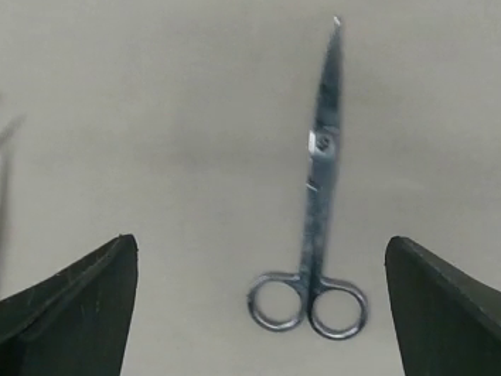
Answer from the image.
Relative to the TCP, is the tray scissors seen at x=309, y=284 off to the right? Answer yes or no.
yes
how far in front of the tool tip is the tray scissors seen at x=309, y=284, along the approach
0.039 metres
